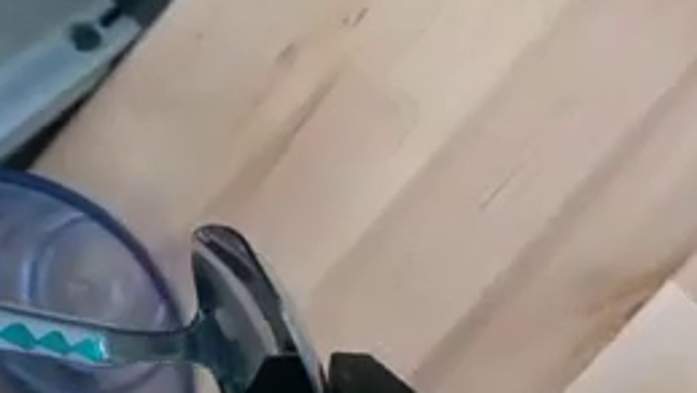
estimated depth of the spot at <356, 388>: 0.091 metres
the spot at <582, 235> depth estimate: 0.313 metres
viewer distance to the spot at <485, 130>: 0.308 metres
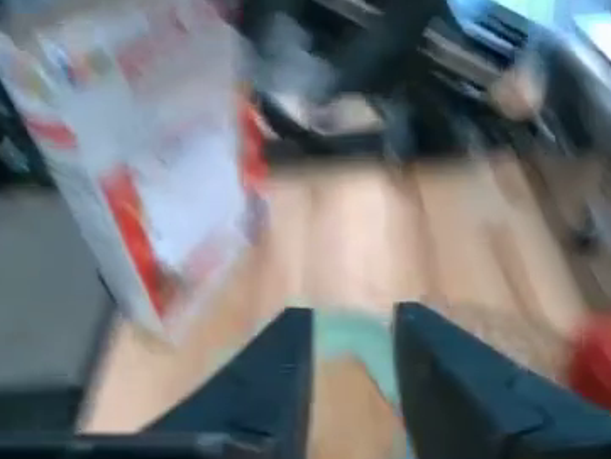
estimated depth of the spot at <435, 99>: 0.681 metres
the spot at <41, 231> depth estimate: 2.031 metres
viewer distance to the spot at <207, 58>: 0.454 metres
